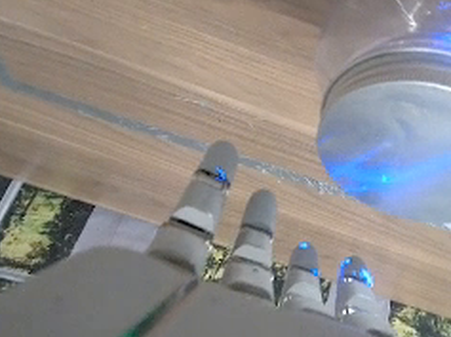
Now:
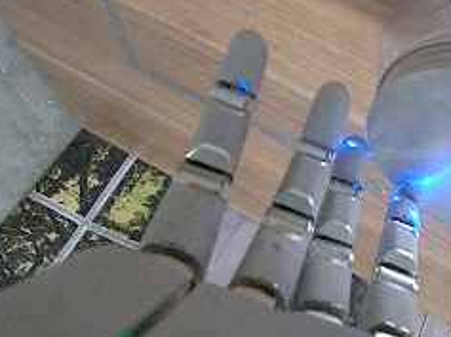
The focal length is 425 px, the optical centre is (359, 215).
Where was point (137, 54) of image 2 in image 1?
[10, 70]
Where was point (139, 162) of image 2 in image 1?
[27, 187]
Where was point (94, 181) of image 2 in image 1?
out of view
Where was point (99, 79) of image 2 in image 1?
out of view
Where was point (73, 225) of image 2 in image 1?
out of view
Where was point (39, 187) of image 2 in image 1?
out of view
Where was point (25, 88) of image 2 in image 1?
out of view
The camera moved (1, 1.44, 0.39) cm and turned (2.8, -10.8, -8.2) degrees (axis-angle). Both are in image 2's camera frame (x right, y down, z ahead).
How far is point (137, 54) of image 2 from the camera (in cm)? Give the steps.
Same point in image 1: (10, 70)
Lens distortion: small, but non-square pixels can throw off triangulation
Estimated depth ≈ 45.3 cm
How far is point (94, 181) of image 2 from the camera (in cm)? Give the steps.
Same point in image 1: out of view, so can't triangulate
Estimated depth ≈ 68.1 cm
